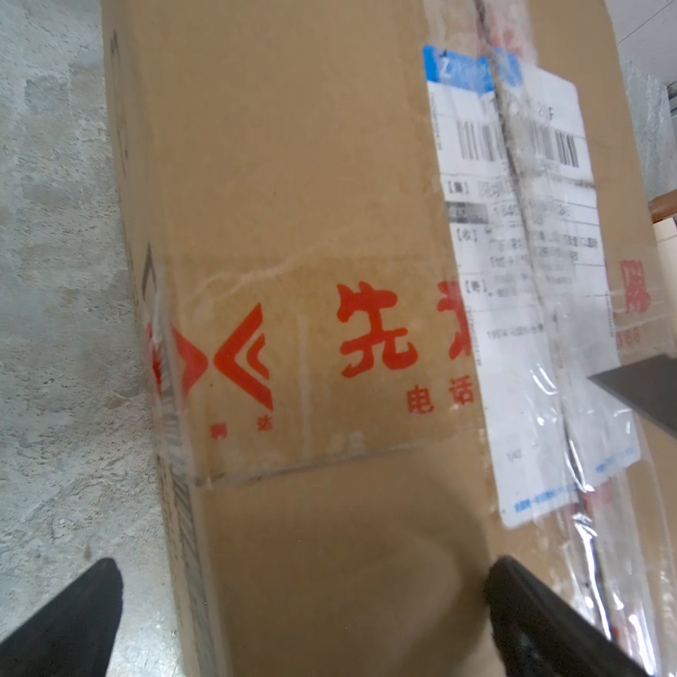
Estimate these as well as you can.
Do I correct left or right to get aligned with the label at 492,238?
right

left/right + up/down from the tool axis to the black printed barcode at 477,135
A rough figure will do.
right: 0.05 metres / up: 0.09 metres

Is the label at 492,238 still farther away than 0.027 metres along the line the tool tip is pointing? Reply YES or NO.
YES

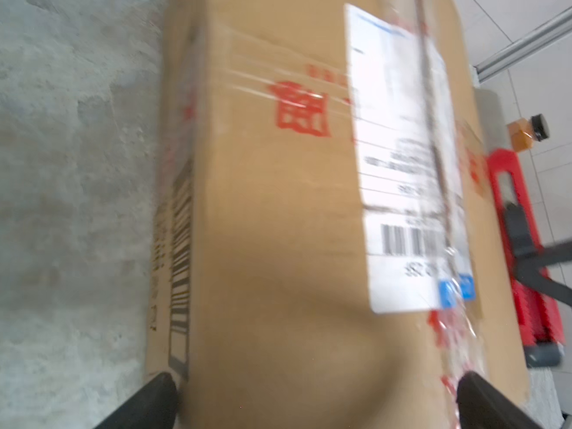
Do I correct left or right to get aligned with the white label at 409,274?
right

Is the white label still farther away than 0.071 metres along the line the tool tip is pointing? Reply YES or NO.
NO

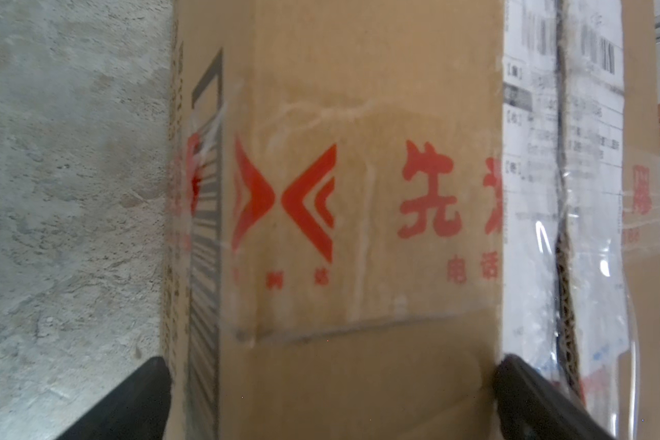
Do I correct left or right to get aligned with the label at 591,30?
right

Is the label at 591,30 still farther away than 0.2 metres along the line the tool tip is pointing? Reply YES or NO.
NO

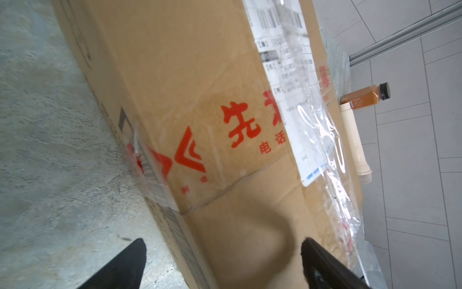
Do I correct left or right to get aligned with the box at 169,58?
left

